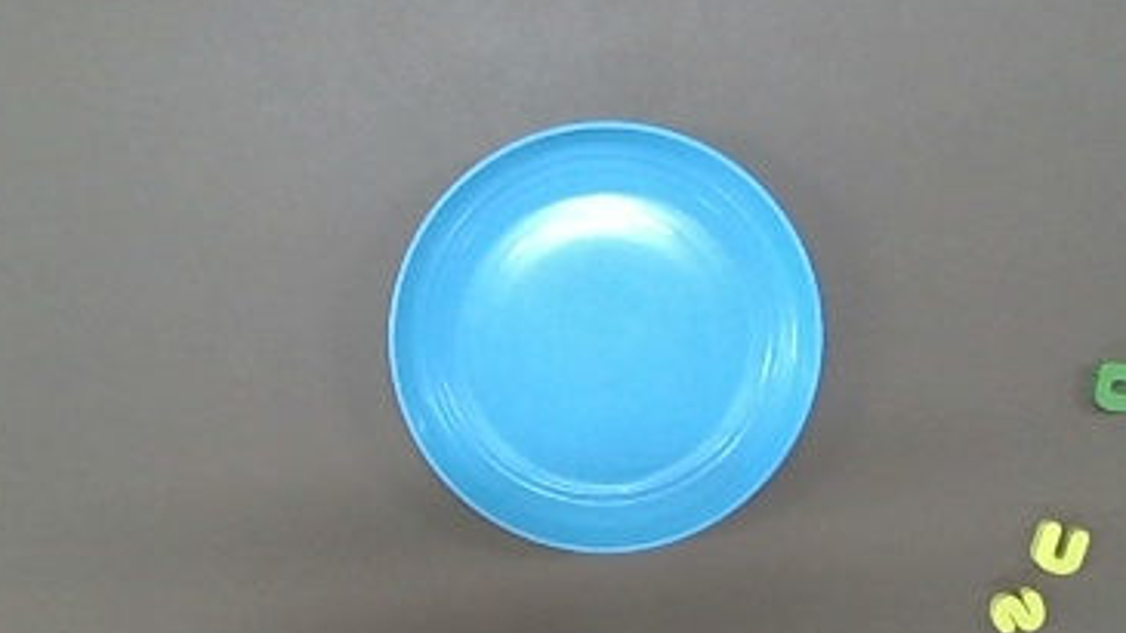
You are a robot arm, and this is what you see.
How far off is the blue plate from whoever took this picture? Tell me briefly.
In camera coordinates, the blue plate has a depth of 56.3 cm.

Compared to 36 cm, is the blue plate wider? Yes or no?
no

